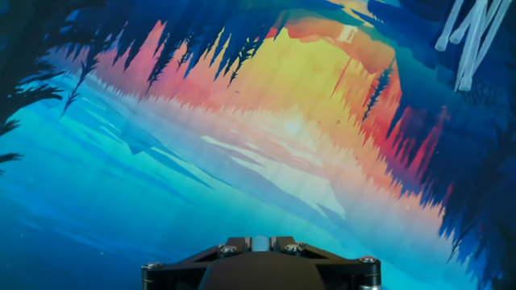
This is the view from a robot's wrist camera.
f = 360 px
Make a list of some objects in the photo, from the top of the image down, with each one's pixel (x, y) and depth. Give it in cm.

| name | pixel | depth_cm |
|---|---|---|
| clear plastic stick | [499, 16] | 55.1 |
| clear plastic stick | [478, 22] | 55.2 |
| clear plastic stick | [456, 37] | 55.2 |
| clear plastic stick | [441, 44] | 55.2 |
| clear plastic stick | [466, 59] | 54.6 |

